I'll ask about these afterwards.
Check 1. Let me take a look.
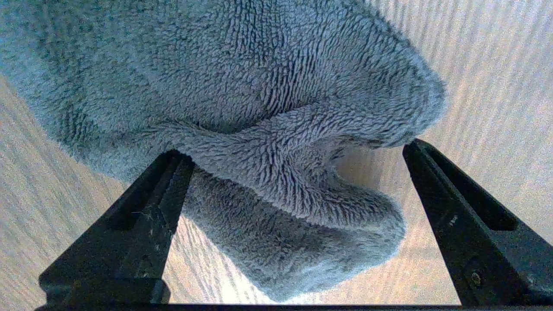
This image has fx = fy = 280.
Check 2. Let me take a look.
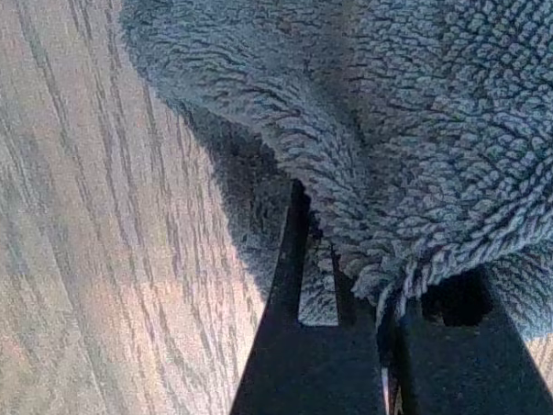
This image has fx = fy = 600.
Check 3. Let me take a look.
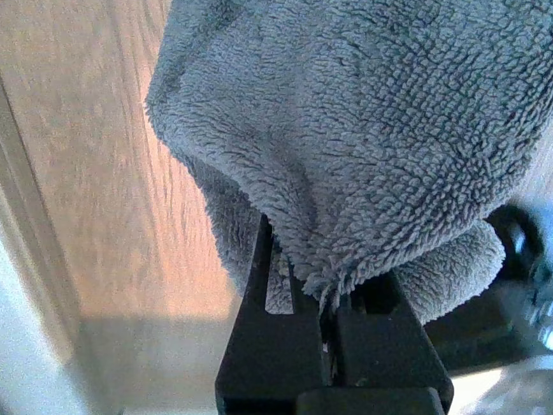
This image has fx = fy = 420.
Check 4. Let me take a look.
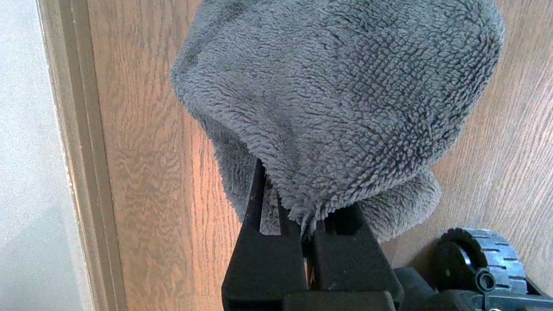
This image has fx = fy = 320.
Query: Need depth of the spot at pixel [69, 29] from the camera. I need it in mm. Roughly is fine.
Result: 376mm.
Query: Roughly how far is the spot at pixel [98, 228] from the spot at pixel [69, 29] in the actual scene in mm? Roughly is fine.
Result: 289mm.
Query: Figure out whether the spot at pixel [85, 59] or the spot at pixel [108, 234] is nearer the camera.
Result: The spot at pixel [85, 59].
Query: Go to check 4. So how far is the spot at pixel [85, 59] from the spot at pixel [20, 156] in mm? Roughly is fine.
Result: 152mm.
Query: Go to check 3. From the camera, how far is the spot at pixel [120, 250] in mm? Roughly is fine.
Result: 565mm.
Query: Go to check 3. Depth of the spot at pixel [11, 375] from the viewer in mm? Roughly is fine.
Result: 499mm.
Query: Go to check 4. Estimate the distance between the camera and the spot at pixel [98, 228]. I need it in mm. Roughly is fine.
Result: 482mm.
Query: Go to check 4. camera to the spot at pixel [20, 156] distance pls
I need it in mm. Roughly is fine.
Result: 333mm.
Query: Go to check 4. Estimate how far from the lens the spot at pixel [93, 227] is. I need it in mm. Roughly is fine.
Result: 464mm.
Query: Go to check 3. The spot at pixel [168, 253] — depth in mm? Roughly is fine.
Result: 573mm.
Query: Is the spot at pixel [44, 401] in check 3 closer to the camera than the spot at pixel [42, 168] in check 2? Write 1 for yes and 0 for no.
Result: 0
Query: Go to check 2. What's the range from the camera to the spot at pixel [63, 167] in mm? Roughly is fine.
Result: 201mm.
